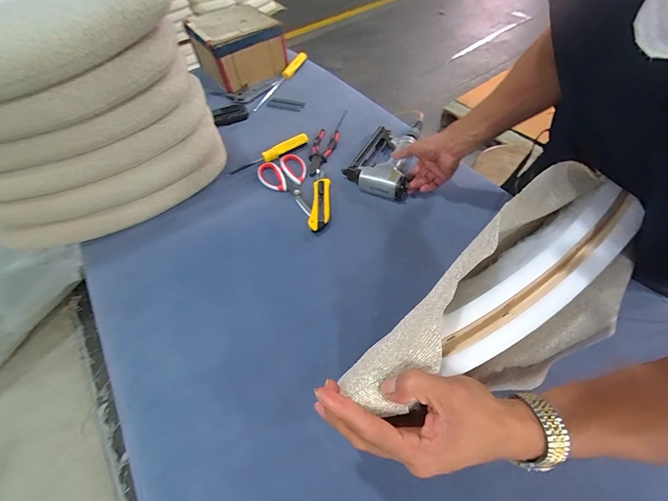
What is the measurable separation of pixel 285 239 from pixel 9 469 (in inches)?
55.38

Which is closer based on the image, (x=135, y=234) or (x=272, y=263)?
(x=272, y=263)

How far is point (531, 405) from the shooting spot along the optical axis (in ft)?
0.82

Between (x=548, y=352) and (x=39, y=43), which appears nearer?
(x=548, y=352)

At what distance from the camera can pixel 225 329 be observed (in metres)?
0.49

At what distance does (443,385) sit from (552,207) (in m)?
0.24

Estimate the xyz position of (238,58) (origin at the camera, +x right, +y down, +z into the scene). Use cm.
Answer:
(-25.3, -50.8, 81.8)

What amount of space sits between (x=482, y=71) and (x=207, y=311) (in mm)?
2585

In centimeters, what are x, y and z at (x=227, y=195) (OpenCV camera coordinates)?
(-22.7, -11.7, 65.9)

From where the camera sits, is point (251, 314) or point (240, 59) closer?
point (251, 314)

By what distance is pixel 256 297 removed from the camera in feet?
1.72

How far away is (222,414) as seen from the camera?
1.365 feet

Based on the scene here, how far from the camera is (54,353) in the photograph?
1.33 metres

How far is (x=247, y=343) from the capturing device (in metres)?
0.48

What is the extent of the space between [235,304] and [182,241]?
0.606ft

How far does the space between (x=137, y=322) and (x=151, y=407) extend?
147 millimetres

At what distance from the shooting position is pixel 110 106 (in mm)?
479

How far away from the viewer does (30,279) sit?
42.66 inches

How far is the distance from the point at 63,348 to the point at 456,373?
1695 millimetres

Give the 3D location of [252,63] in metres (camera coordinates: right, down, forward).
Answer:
(-0.225, -0.517, 0.857)

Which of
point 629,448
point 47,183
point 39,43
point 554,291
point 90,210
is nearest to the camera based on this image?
point 629,448

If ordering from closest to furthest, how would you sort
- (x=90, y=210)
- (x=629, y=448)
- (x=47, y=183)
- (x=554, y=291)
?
(x=629, y=448)
(x=554, y=291)
(x=47, y=183)
(x=90, y=210)

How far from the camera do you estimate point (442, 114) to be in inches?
75.92
